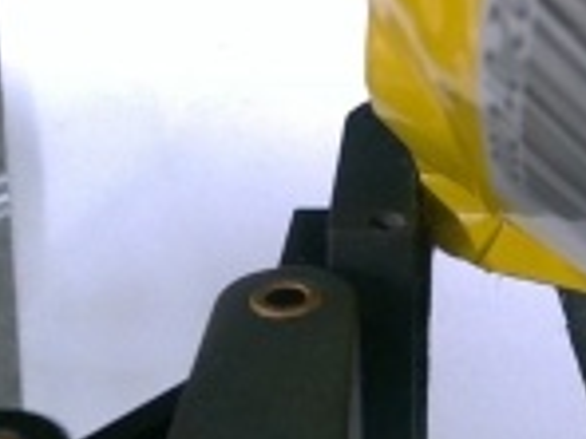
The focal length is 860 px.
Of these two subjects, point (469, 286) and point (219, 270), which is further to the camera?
point (219, 270)

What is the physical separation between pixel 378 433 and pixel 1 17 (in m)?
0.321

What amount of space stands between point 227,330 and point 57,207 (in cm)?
22.7

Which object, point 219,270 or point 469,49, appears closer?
point 469,49

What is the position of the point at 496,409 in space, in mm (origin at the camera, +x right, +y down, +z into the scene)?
(51, 47, 214)

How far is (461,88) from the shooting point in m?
0.084

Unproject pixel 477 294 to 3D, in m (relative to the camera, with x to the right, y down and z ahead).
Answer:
(0.050, 0.020, 0.233)

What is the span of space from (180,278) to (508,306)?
9.9 cm

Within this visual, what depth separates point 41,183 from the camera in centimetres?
31.3

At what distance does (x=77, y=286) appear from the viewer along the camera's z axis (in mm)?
280

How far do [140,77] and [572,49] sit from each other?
0.278m

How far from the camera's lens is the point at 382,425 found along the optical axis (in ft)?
0.346

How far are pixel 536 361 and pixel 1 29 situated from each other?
265 millimetres

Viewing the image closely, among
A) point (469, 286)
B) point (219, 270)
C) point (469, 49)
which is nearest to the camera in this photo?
point (469, 49)

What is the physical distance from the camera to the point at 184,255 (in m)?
0.274

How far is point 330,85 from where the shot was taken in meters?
0.296

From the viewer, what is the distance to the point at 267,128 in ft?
0.962

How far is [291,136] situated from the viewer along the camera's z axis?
0.288 metres

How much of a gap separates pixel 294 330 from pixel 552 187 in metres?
0.029

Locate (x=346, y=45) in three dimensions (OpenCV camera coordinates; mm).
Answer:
(20, -62, 305)

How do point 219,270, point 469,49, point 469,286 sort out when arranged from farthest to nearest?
point 219,270 > point 469,286 > point 469,49

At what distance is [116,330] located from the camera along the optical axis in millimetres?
266
